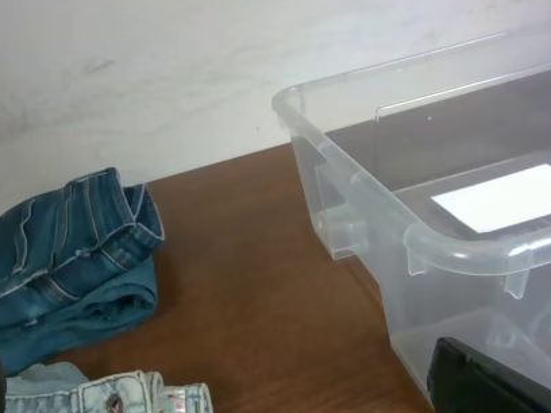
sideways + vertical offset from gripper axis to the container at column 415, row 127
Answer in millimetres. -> Right: 185mm, down: 41mm
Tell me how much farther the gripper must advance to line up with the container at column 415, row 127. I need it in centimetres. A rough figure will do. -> 34cm
